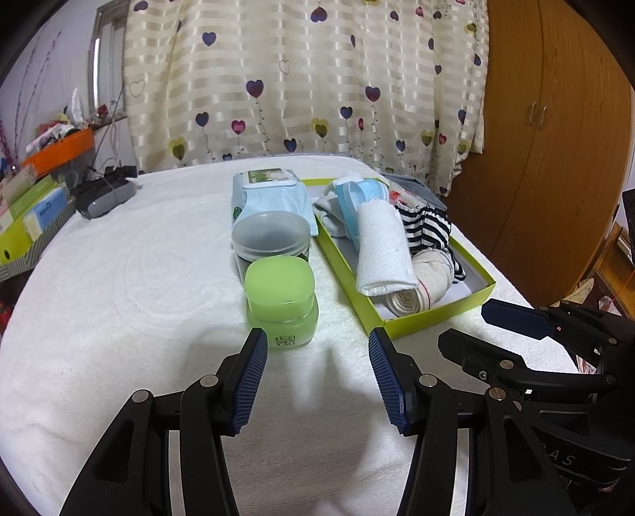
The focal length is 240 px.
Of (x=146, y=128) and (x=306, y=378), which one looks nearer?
(x=306, y=378)

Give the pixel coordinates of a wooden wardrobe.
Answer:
[556, 119]

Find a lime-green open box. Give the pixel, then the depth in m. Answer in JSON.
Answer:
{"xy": [437, 316], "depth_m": 0.195}

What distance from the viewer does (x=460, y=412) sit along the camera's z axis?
0.199ft

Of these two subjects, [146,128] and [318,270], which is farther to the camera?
[146,128]

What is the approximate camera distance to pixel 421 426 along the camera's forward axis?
0.200ft

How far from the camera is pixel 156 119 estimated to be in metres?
0.481

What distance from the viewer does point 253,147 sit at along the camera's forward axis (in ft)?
2.366

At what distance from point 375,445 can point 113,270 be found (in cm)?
34.1

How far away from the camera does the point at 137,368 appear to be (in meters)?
0.153

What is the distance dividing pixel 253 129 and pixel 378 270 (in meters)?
0.726

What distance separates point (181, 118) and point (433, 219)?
0.711 metres

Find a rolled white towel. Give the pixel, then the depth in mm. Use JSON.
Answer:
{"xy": [381, 246], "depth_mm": 187}

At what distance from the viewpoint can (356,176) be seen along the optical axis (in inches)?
12.72

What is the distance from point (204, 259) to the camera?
263 mm

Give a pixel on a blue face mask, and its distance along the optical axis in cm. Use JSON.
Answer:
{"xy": [357, 195], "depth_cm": 24.1}

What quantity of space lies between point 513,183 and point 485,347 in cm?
97.9

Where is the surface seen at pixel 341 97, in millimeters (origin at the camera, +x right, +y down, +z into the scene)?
(81, -568, 657)

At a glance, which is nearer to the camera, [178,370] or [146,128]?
[178,370]

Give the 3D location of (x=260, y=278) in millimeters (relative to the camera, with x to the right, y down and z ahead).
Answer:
(-38, 6, 162)

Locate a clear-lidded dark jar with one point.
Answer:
(272, 238)

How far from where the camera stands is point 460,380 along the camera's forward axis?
0.539 feet

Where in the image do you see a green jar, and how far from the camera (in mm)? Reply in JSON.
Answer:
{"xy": [282, 298], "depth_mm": 152}
